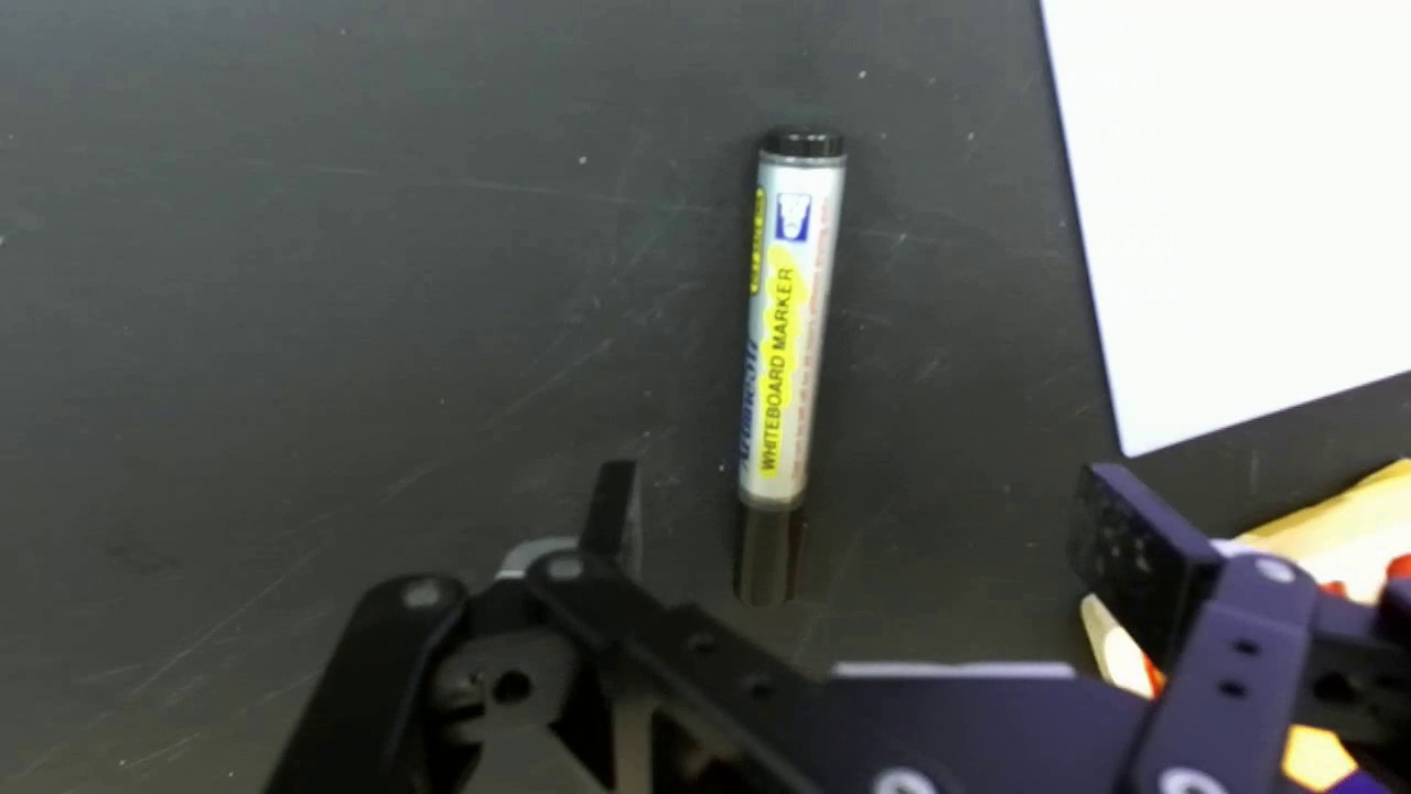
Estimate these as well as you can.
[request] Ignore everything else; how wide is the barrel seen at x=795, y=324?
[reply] I'd say 1.8 centimeters.
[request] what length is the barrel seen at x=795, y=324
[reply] About 9.5 centimeters, I think.
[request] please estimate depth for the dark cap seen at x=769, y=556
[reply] That's 22.3 centimeters.
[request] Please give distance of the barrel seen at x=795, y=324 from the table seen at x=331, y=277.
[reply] approx 11.2 centimeters
